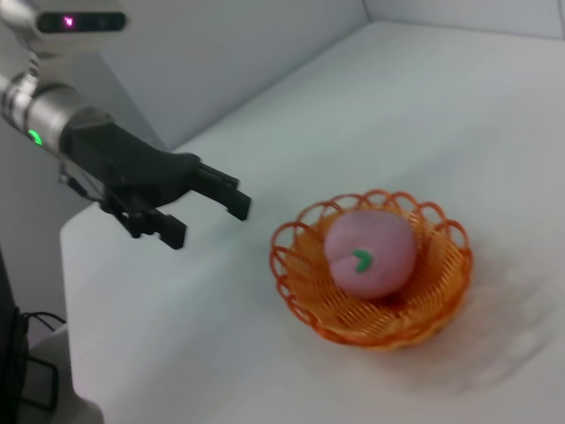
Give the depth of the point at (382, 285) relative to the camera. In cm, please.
36.8
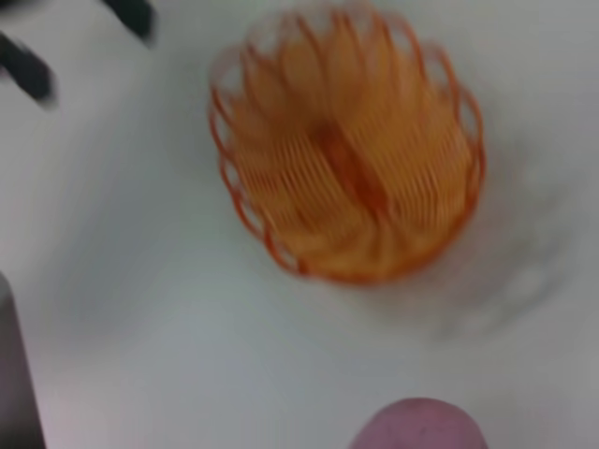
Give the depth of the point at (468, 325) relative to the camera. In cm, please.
26.8
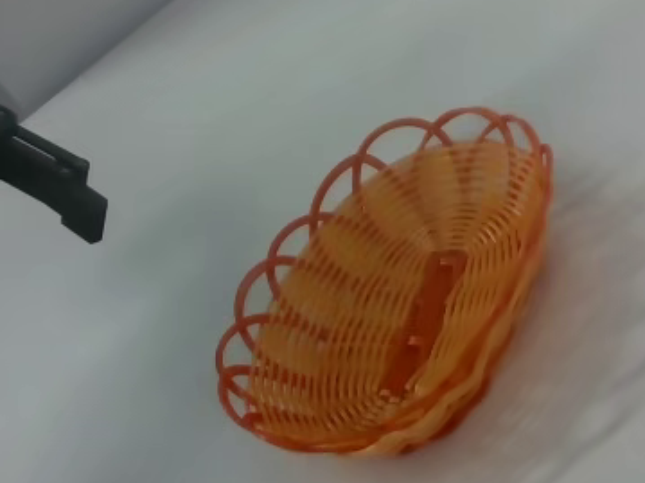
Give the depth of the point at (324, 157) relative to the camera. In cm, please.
58.5
